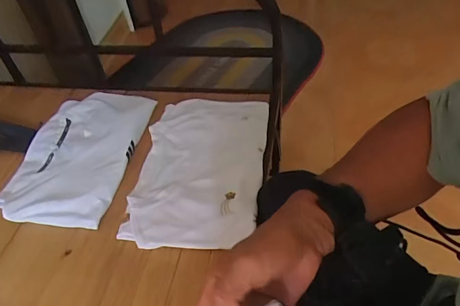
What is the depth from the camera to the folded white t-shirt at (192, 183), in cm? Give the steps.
Edges: (116, 237), (267, 104)
Actual span across the view: about 37.7 cm
Span in the image = sqrt((267 - 116)^2 + (237 - 104)^2) = 201 px
Focal length: about 370 px
Distance = focal length * actual span / span in the image = 370 * 37.7 / 201 = 69.4 cm
